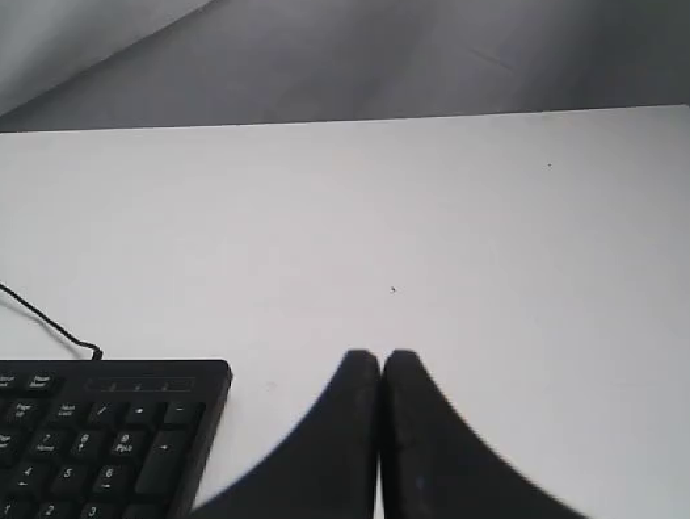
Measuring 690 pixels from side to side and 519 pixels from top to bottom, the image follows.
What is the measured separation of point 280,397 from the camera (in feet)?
1.128

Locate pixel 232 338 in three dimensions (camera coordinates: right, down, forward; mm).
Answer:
(-66, 46, 386)

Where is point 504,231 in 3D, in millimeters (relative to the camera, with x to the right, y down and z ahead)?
(115, -20, 460)

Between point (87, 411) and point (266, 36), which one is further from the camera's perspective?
point (266, 36)

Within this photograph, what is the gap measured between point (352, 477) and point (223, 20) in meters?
0.825

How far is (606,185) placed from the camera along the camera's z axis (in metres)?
0.505

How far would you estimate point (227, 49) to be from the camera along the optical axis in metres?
0.838

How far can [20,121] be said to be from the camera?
0.928 m

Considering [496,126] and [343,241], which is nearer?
[343,241]

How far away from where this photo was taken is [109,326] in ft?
1.328

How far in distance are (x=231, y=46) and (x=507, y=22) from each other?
0.348 m

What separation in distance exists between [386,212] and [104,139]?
31.7cm

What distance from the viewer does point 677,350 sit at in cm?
35.1

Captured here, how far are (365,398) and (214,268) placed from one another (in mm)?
365

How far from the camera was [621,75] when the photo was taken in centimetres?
81.3

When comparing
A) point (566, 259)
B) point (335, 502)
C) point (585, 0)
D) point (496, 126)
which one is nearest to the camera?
point (335, 502)

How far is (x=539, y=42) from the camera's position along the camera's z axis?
800mm

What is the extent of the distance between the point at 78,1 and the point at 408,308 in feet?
2.168

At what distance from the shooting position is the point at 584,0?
0.769 m

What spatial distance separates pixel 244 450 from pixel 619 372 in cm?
19.8

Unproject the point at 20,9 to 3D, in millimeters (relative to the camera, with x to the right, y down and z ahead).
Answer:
(-405, -312, 830)

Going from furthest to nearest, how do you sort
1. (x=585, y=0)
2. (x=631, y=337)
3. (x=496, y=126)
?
(x=585, y=0) > (x=496, y=126) > (x=631, y=337)
